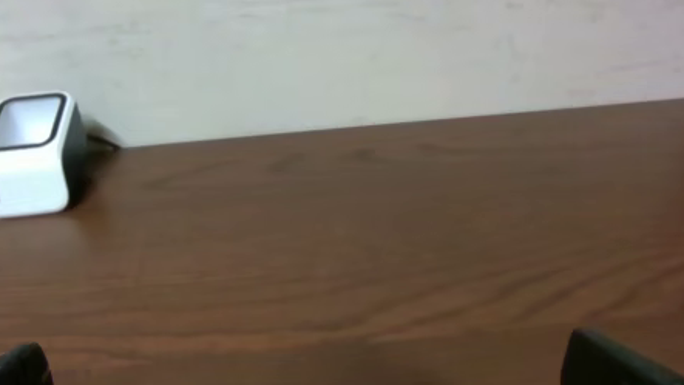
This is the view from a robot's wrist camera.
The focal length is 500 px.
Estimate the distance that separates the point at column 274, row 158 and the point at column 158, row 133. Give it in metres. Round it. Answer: 0.15 m
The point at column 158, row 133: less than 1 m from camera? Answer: Yes
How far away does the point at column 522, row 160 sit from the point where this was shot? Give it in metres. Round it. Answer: 0.51 m
